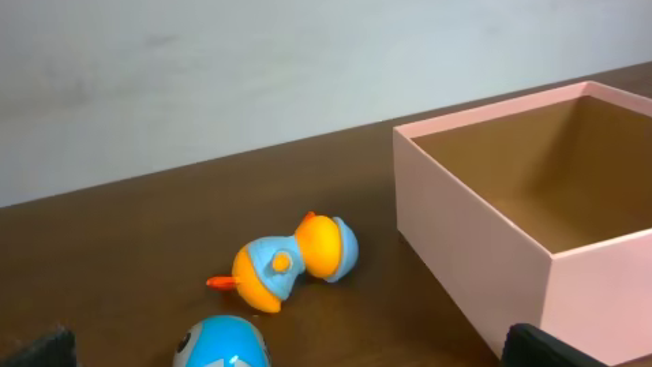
the point at <208, 201> camera distance:
51.8 cm
depth of the orange-and-blue duck toy at pixel <295, 259>:
33.6 cm
d(the orange-and-blue duck toy at pixel <295, 259>, the point at <310, 248>):
1.7 cm
nearest to cam (the point at <302, 161>|the blue ball toy at pixel <221, 364>):
the blue ball toy at pixel <221, 364>
